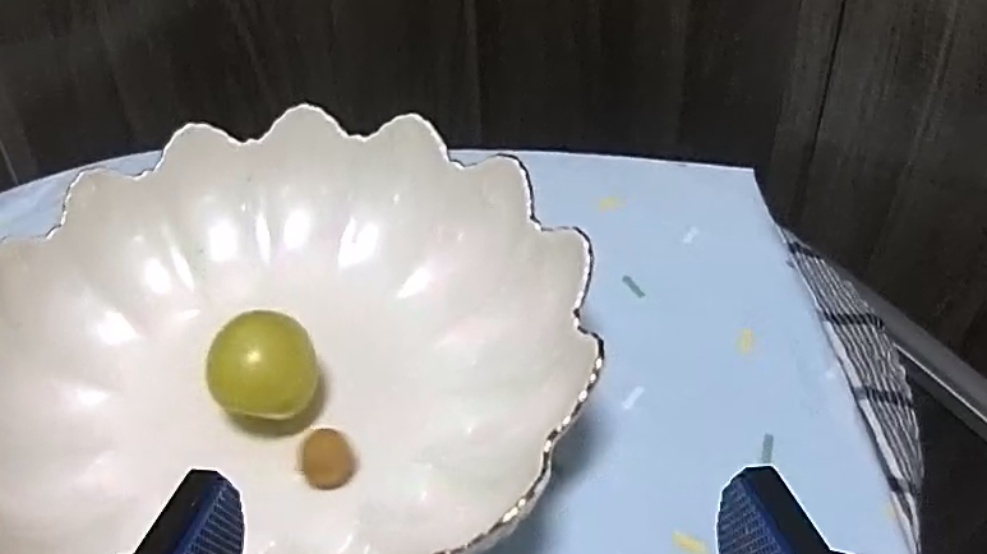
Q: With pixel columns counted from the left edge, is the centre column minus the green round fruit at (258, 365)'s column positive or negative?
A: Positive.
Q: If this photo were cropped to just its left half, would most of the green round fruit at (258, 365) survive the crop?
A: Yes.
